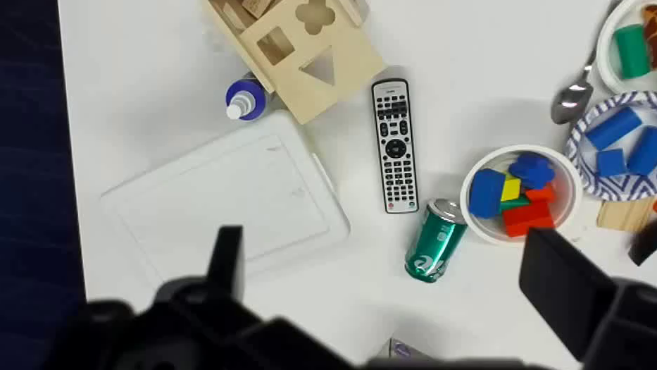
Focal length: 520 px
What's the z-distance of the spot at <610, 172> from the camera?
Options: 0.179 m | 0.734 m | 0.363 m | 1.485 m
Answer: 0.734 m
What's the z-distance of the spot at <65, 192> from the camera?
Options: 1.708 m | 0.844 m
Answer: 1.708 m
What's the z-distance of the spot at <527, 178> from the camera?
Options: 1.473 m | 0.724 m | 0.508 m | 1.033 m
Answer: 0.724 m
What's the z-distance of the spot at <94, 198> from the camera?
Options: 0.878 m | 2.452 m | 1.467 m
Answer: 0.878 m
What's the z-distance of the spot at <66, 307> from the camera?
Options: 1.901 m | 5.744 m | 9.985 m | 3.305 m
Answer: 1.901 m
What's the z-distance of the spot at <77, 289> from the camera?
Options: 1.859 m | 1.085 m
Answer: 1.859 m
